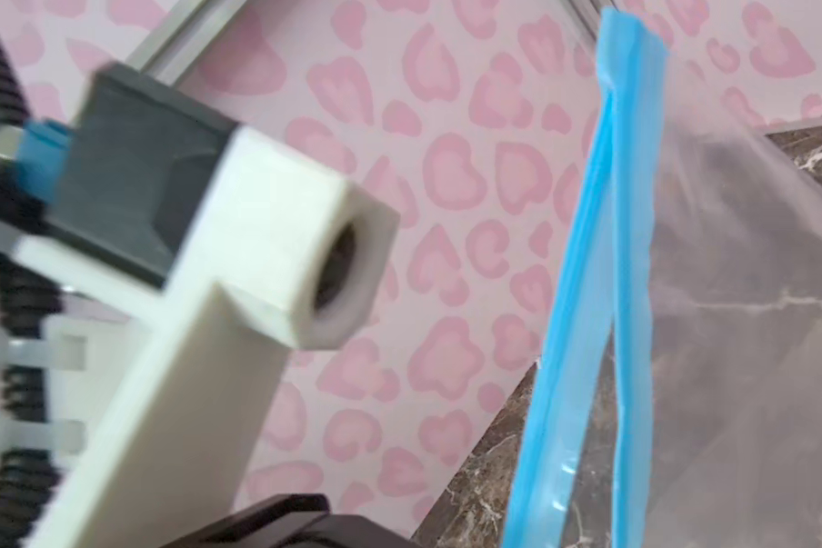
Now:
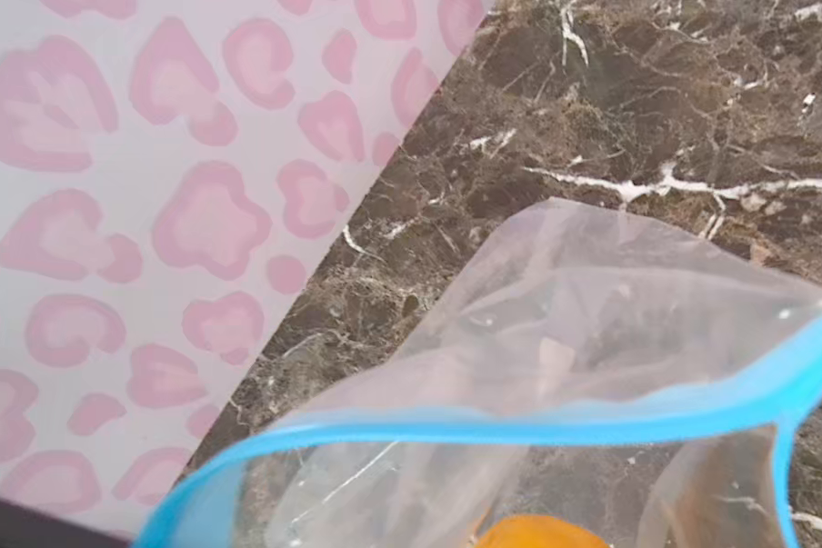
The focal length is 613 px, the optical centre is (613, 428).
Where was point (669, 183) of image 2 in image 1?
[786, 300]
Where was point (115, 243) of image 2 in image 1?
[386, 374]
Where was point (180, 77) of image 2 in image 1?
[438, 262]
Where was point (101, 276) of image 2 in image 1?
[374, 397]
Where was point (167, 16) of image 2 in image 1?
[436, 224]
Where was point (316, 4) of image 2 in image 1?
[528, 206]
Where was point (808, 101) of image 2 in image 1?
out of view
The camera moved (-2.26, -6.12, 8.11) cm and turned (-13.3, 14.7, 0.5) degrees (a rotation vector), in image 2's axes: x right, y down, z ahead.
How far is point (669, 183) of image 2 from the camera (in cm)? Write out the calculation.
In image 1: (786, 300)
Lens distortion: small, but non-square pixels can throw off triangulation
Estimated depth ~ 37.9 cm
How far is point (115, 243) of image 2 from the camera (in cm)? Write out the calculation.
In image 1: (386, 374)
Lens distortion: small, but non-square pixels can throw off triangulation
Estimated depth ~ 47.0 cm
